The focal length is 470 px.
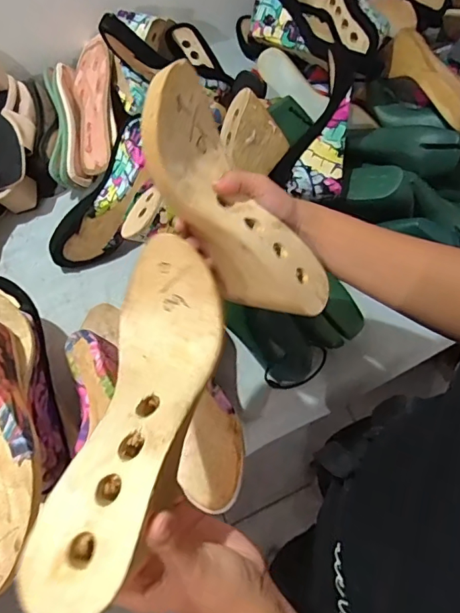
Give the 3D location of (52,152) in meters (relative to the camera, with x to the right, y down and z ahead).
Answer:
(-0.276, -0.240, 0.700)

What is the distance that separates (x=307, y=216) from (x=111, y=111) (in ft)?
1.381

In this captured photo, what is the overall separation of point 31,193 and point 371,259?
53.9 centimetres

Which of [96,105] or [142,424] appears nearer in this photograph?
[142,424]

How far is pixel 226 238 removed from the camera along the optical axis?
38.7 centimetres

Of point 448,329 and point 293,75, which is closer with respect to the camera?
point 448,329

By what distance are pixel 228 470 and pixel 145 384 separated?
0.516 feet

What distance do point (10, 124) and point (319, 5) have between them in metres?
0.539

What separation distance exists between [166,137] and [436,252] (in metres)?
0.253

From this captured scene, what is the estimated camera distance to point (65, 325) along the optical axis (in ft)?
2.128

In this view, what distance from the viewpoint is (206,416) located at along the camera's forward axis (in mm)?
475

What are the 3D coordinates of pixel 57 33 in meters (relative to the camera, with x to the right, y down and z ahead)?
(-0.305, -0.480, 0.760)

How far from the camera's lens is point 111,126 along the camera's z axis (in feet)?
2.254

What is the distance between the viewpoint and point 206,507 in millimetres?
460

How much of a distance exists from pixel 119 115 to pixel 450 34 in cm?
57.5

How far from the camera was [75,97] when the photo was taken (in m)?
0.710

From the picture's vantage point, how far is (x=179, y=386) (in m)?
0.342

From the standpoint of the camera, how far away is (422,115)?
0.658 metres

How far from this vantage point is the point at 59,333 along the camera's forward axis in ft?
2.120

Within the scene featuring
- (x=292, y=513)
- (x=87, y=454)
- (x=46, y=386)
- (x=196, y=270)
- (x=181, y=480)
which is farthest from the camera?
(x=292, y=513)

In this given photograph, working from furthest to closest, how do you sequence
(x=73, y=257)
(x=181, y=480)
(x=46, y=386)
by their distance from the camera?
(x=73, y=257) > (x=46, y=386) > (x=181, y=480)

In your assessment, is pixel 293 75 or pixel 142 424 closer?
pixel 142 424

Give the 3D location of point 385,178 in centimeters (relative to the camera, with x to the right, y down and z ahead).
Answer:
(19.0, -15.8, 56.4)
